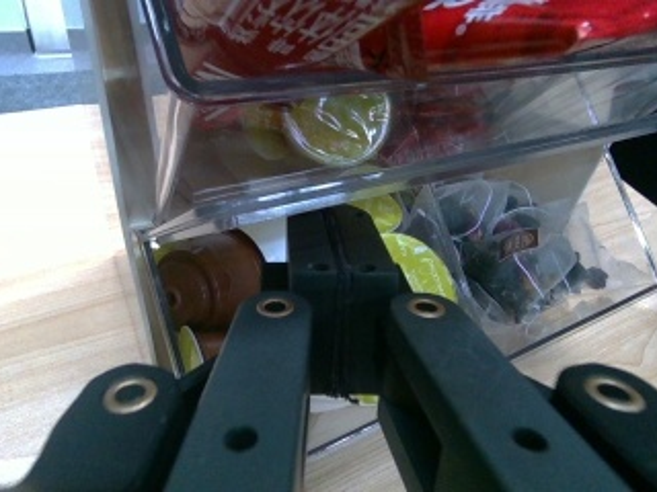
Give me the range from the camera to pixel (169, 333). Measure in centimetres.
14.9 centimetres.
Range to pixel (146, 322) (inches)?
6.2 inches.
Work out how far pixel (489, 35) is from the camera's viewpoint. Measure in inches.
2.2 inches.
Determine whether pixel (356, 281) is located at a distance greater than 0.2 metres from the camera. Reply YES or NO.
NO.
